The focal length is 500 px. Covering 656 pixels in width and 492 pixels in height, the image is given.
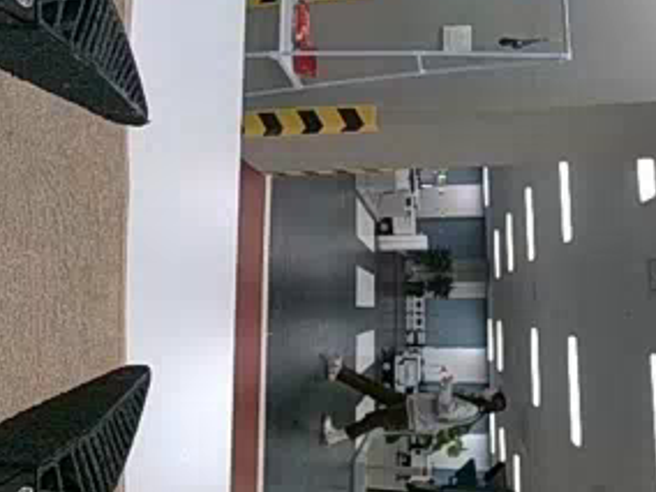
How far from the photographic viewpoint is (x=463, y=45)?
2170 mm

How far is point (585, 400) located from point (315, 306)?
134.58 inches

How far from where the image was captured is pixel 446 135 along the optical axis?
2375 mm

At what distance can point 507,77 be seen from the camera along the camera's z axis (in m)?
2.117

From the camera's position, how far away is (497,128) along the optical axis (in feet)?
7.472

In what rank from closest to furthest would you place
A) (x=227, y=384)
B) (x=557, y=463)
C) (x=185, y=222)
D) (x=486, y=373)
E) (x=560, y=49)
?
(x=185, y=222), (x=227, y=384), (x=560, y=49), (x=557, y=463), (x=486, y=373)

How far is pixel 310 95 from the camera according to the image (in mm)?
2294

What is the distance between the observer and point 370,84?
2250 mm

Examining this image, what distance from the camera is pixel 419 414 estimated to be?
551.0 centimetres

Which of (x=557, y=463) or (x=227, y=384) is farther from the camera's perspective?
(x=557, y=463)

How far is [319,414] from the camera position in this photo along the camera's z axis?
4655mm

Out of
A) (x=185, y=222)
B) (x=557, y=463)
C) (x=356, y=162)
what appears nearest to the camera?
(x=185, y=222)

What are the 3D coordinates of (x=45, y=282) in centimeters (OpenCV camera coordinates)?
(-17.9, 2.3, 32.3)

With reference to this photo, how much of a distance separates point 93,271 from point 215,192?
23.0 cm

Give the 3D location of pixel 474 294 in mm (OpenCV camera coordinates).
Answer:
(2666, 879, 9015)

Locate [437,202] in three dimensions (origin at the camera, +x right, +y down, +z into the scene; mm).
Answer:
(2058, -822, 9316)

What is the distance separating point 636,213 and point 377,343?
550.9 cm

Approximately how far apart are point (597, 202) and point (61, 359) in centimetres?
553.4

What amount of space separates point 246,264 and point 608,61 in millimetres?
2079

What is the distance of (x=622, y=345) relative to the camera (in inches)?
173.75

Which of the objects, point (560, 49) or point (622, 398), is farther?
point (622, 398)

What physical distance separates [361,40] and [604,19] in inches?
40.83
